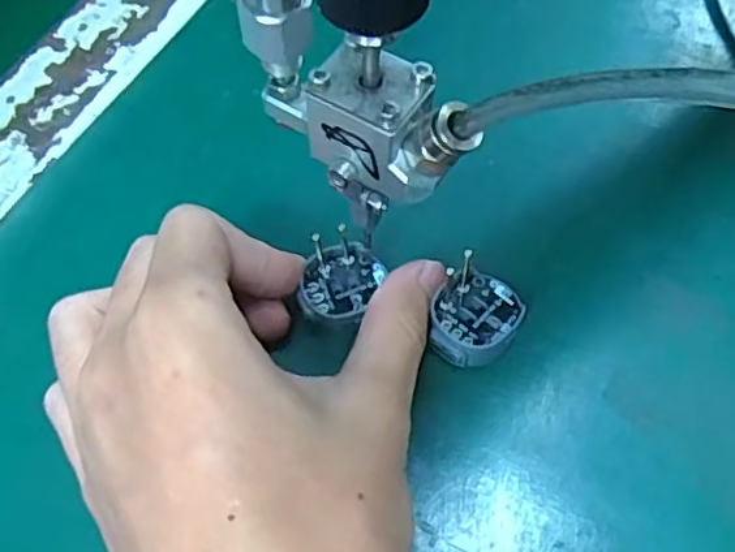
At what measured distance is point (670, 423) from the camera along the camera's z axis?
0.214 m

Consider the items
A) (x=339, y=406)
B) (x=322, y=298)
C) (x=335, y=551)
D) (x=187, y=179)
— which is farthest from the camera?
(x=187, y=179)

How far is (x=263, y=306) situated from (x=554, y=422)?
0.090 metres

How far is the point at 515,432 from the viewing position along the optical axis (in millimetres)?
214

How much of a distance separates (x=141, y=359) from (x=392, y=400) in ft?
0.203

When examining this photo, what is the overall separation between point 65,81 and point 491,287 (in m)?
0.182

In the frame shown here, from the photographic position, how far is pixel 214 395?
160 mm

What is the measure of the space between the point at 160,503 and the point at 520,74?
0.775 feet

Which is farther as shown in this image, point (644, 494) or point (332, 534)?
point (644, 494)

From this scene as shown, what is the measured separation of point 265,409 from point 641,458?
110 mm

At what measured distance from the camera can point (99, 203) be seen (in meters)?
0.263

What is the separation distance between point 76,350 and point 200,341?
2.16 inches

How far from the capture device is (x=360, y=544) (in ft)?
0.515

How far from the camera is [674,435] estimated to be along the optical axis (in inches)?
8.35

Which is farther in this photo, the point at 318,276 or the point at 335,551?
the point at 318,276

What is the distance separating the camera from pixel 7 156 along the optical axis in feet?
0.895

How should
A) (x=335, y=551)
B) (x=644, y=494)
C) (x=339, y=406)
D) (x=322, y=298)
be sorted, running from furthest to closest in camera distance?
(x=322, y=298) > (x=644, y=494) > (x=339, y=406) > (x=335, y=551)

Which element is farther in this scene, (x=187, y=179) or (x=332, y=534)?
(x=187, y=179)

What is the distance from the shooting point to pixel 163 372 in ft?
0.536

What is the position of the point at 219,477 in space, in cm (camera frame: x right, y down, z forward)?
(-3.0, 4.1, 15.5)

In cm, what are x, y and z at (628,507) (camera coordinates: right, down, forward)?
(7.0, 6.2, 20.2)

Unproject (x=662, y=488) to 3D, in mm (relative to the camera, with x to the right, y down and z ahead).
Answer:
(80, 58, 204)

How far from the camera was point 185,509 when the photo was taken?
0.155 m
